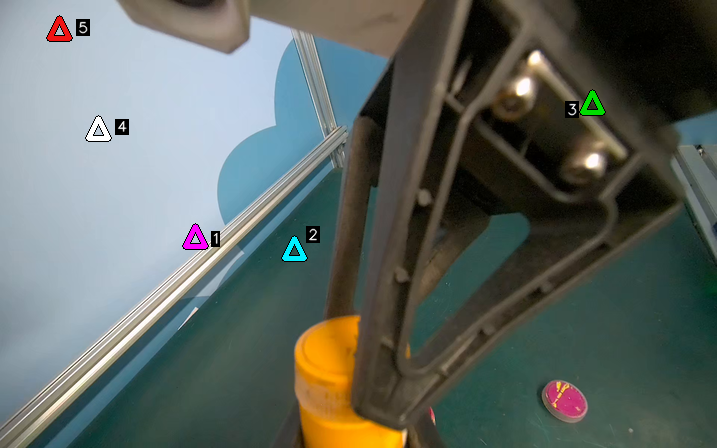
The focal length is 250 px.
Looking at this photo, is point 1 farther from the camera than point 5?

Yes

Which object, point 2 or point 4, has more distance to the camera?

Point 2

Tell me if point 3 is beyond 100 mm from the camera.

No

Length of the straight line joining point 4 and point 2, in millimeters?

Roughly 334 mm

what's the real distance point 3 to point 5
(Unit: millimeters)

Roughly 525 mm

